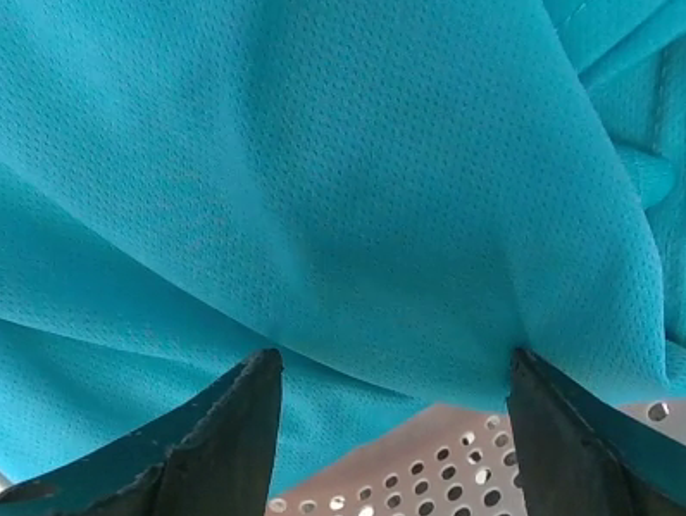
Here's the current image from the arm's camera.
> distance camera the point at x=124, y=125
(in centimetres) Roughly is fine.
Around 13 centimetres.
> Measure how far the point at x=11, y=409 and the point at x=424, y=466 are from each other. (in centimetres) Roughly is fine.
Around 14 centimetres.
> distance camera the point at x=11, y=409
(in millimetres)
Around 166 millimetres.
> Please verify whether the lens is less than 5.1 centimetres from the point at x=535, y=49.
No.
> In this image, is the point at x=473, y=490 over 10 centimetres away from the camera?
Yes.
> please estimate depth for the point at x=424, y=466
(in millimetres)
Around 247 millimetres.
